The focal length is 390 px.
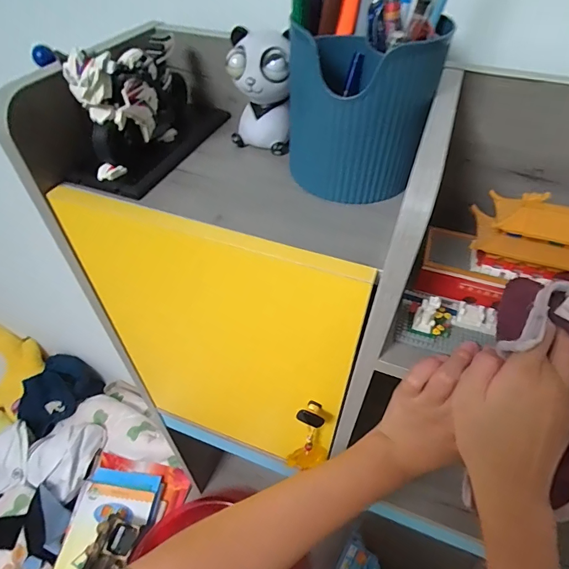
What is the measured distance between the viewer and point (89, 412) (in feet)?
3.980

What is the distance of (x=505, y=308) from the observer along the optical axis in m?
0.295

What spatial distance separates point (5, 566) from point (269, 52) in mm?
1310

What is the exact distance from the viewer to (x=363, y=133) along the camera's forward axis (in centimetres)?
28.7

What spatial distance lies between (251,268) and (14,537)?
0.953 metres

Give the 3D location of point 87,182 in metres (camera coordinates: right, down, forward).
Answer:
(-0.178, -0.093, 0.350)

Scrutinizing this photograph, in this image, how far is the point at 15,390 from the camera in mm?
1341

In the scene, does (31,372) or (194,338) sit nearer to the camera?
(194,338)

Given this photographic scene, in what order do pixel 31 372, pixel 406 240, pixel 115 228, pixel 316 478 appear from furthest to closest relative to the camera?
pixel 31 372
pixel 115 228
pixel 316 478
pixel 406 240

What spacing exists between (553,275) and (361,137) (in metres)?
0.200

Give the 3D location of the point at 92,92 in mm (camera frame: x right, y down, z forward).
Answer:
(-149, -149, 301)

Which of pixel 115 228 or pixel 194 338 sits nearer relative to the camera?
pixel 115 228

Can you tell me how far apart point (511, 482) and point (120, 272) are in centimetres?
53.3

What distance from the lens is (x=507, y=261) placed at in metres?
0.330

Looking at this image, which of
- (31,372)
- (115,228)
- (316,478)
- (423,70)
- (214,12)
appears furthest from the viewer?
(31,372)

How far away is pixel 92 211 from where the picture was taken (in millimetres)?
435

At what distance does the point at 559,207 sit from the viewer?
296 millimetres

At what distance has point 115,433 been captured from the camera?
1.144 meters

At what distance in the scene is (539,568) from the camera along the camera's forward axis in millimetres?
247

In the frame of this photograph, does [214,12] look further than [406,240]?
Yes

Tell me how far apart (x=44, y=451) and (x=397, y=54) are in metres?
1.261

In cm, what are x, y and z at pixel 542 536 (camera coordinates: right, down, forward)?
(16.7, 16.3, 25.1)

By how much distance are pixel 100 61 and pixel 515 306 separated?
1.186 ft
